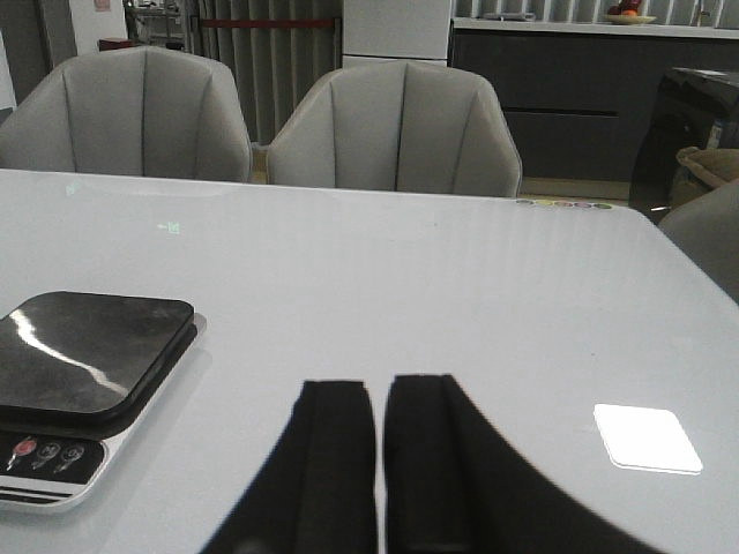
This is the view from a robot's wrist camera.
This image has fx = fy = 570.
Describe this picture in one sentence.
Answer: Black gripper fingers reach over a pale table with a black-topped device on the left and a white square on the right, with padded grey chairs behind it.
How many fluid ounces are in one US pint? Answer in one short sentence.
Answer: There are 16 US fluid ounces in one US pint.
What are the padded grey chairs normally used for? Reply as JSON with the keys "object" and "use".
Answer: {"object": "chair", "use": "sitting on"}
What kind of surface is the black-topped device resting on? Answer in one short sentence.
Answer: It is resting on a smooth, pale tabletop.
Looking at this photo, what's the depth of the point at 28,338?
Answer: 40.7 cm
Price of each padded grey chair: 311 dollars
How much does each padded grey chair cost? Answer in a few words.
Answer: 311 dollars
